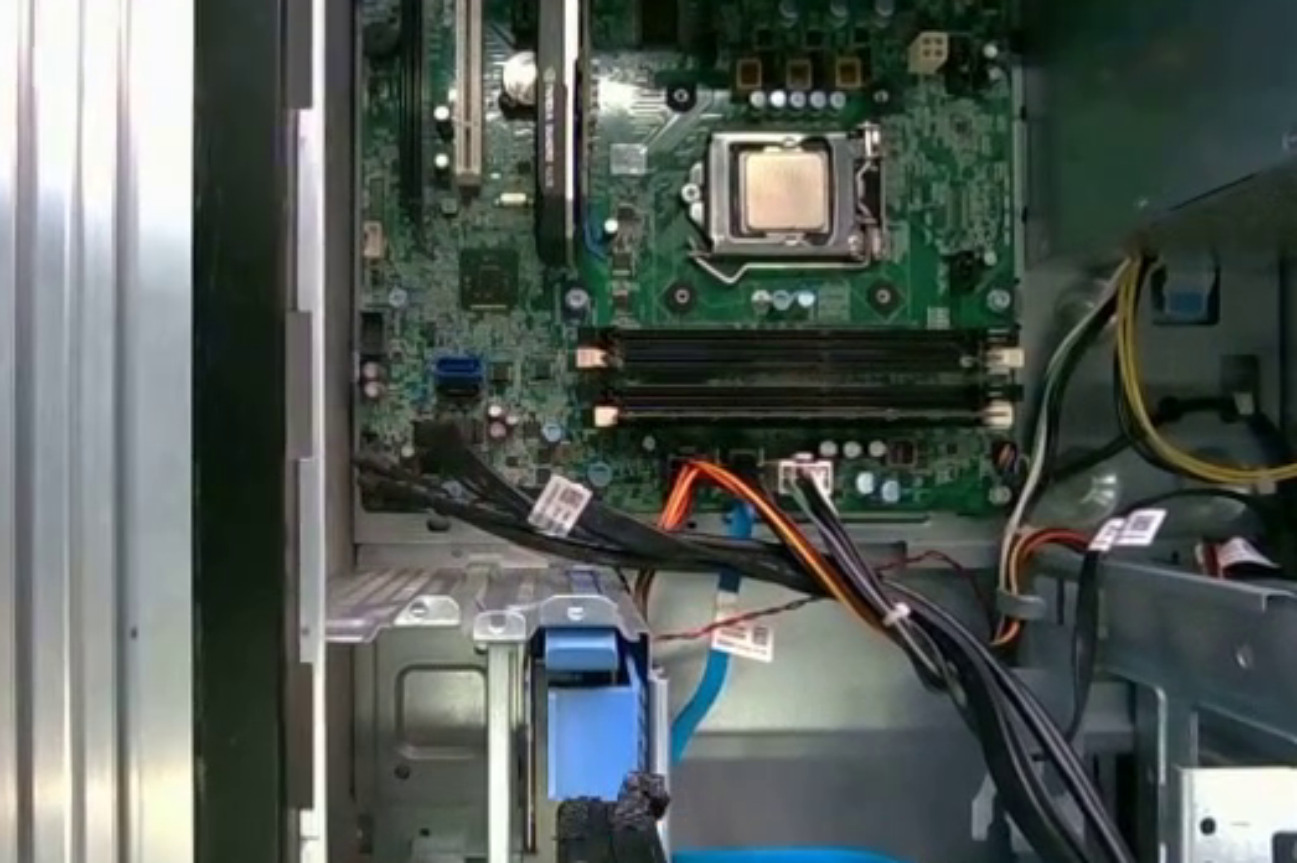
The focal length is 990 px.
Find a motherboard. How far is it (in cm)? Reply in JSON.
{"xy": [688, 120], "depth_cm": 36.5}
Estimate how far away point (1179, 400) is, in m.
0.372
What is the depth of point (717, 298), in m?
0.364
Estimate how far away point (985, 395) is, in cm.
35.1
